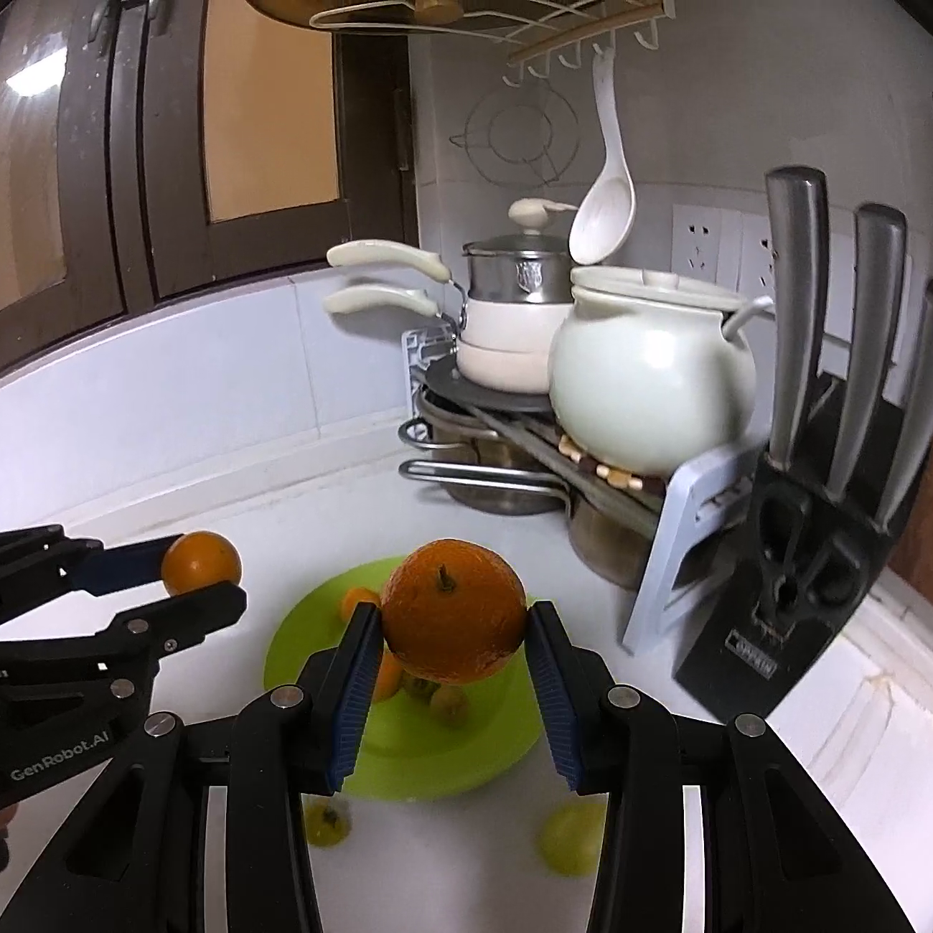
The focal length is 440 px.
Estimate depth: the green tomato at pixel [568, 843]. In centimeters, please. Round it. roughly 17 centimeters
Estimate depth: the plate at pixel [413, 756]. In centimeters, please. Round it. roughly 25 centimeters
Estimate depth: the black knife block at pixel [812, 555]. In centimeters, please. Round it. roughly 15 centimeters
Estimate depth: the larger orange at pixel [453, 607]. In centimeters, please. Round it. roughly 10 centimeters
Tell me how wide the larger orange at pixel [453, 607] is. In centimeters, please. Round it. roughly 4 centimeters
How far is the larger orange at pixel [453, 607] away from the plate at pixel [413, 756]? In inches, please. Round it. roughly 8 inches
